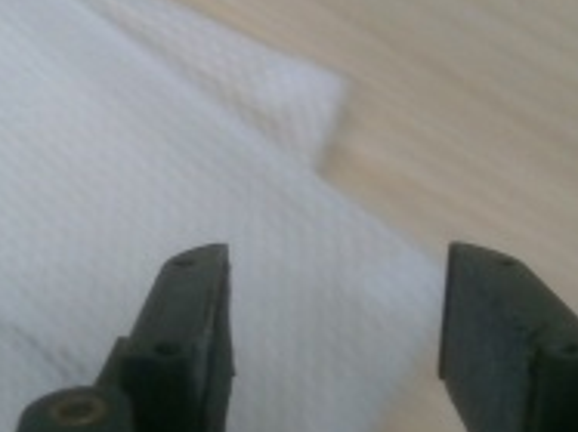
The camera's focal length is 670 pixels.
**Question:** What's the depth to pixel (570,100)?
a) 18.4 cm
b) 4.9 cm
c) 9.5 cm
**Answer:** a) 18.4 cm

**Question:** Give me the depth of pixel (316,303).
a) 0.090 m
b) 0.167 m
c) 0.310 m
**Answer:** b) 0.167 m

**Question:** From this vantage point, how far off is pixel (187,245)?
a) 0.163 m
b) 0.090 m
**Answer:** a) 0.163 m

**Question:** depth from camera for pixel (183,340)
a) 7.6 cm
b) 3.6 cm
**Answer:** a) 7.6 cm

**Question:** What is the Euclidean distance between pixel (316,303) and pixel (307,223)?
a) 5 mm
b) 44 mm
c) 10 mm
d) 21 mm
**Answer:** d) 21 mm

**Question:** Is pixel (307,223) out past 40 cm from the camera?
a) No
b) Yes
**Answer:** a) No

